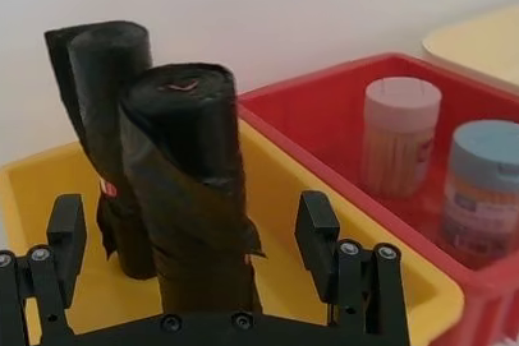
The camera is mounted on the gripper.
(1) Looking at the pink-lidded jar at (400, 110), how wide is it (centimeters)? Digits only.
Solution: 4.6
(2) how big is the pink-lidded jar at (400, 110) lengthwise
Measure in centimeters. Digits only.
Solution: 9.0
(3) Measure the garbage bag at (179, 110) to the yellow bin at (108, 298), straight line. Measure in centimeters. Digits only.
Solution: 17.9
